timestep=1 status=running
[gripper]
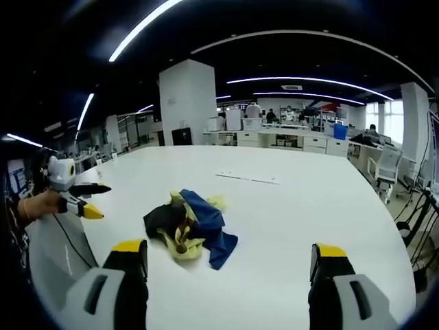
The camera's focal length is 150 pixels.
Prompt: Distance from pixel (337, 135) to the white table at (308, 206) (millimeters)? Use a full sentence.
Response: The estimated distance from pixel (337, 135) to the white table at (308, 206) is 2333 mm.

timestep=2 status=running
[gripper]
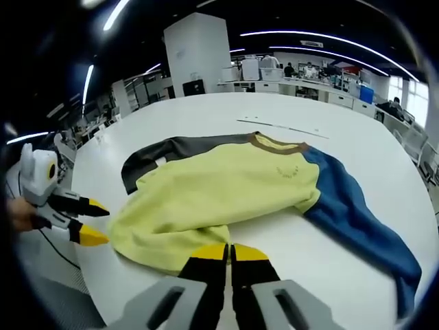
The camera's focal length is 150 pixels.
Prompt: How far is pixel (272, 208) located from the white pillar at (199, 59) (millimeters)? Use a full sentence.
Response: As the crow flies, pixel (272, 208) to the white pillar at (199, 59) is 2936 mm.

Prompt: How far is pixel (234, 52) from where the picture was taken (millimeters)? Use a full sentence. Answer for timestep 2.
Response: The distance between the lens and pixel (234, 52) is 4345 mm.

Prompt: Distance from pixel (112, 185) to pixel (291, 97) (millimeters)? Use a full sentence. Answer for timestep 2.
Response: The 3D distance between pixel (291, 97) and pixel (112, 185) comes to 991 mm.

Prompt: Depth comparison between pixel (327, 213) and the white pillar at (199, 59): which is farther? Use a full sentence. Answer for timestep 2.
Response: Between pixel (327, 213) and the white pillar at (199, 59), the more distant from the lens is the white pillar at (199, 59).

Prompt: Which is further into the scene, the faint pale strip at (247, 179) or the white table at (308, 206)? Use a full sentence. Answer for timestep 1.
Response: Of the faint pale strip at (247, 179) and the white table at (308, 206), the one sitting further away is the faint pale strip.

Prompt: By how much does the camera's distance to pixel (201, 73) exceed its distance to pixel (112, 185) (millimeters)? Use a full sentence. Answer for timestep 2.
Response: Taking pixel (112, 185) as the reference, pixel (201, 73) is farther away by 1883 mm.

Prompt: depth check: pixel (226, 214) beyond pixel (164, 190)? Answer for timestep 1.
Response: no

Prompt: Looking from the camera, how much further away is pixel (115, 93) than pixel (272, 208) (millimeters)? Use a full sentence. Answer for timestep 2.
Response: Along the optical axis, pixel (115, 93) is offset behind pixel (272, 208) by 3614 mm.

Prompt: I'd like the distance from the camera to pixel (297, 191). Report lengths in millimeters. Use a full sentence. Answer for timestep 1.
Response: From where the picture was taken, pixel (297, 191) is about 468 mm away.

